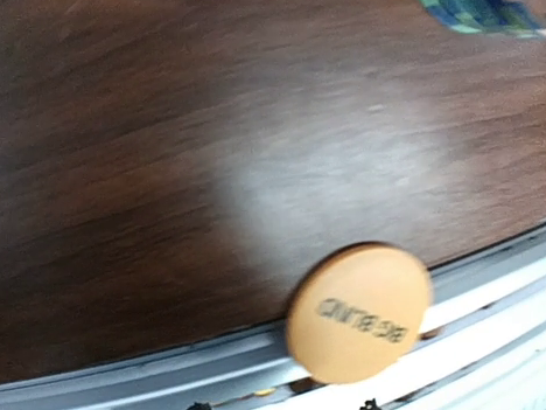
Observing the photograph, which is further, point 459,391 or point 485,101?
point 459,391

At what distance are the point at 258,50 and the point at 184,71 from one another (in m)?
0.017

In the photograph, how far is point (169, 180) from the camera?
8.9 cm

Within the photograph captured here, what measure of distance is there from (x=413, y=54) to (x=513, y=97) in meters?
0.044

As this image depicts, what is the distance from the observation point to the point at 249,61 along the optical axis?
0.086 metres

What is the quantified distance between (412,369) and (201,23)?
13.5 centimetres

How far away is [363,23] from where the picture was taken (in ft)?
0.296

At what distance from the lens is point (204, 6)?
7.9 cm

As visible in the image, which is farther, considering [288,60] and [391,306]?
[391,306]

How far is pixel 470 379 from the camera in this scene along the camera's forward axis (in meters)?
0.148

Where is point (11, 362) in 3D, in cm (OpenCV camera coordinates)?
(-7.6, 4.4, 8.9)

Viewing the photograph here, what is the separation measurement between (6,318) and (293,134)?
0.295 feet

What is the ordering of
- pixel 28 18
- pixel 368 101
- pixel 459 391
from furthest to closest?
pixel 459 391 → pixel 368 101 → pixel 28 18

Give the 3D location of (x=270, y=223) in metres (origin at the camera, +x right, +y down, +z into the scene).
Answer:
(-0.001, 0.005, 0.099)

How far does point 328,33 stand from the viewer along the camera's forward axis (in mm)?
89

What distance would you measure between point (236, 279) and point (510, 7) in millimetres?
94

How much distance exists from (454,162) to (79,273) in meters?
0.110

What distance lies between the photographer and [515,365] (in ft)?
0.516

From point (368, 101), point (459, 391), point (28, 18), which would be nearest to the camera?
point (28, 18)

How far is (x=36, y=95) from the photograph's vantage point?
0.074m

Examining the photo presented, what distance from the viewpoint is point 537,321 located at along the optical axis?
6.04 inches

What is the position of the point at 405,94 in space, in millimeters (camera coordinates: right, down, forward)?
(36, -30, 99)

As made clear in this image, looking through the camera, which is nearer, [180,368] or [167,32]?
[167,32]
